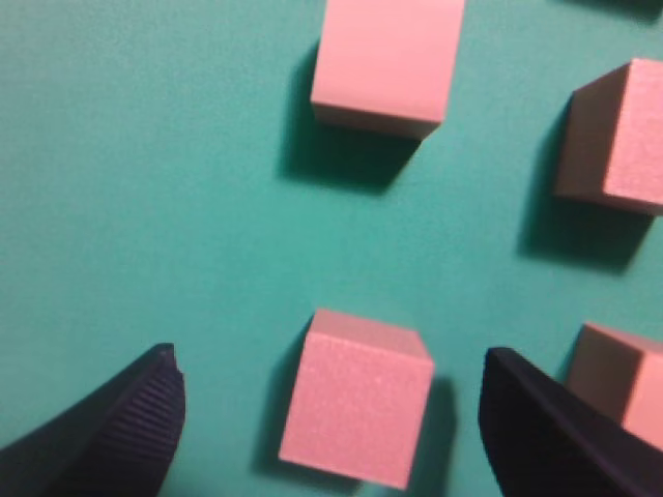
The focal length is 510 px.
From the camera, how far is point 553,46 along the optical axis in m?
0.140

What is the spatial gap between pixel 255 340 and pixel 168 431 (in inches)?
1.74

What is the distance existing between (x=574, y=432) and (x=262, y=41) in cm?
11.9

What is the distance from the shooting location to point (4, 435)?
146mm

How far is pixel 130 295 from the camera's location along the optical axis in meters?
0.145

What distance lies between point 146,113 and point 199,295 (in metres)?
0.053

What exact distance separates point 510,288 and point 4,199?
144 millimetres

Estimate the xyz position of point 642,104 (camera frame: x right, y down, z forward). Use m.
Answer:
(0.067, -0.027, 0.112)

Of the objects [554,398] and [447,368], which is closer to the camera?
[554,398]

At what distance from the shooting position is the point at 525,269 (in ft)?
0.467

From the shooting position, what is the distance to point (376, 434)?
0.117 metres

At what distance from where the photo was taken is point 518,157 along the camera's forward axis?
0.141 m

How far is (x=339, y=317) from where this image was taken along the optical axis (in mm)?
139

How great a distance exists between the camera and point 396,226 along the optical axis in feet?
0.469

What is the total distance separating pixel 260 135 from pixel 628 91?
0.090 metres

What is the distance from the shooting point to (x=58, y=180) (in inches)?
5.66

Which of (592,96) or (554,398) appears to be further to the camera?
(592,96)

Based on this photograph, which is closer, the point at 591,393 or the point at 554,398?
the point at 554,398

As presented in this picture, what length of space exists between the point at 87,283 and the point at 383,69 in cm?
10.0

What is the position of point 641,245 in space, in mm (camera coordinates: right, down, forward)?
(85, 4, 141)

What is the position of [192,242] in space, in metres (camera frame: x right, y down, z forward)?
(-0.040, 0.004, 0.144)
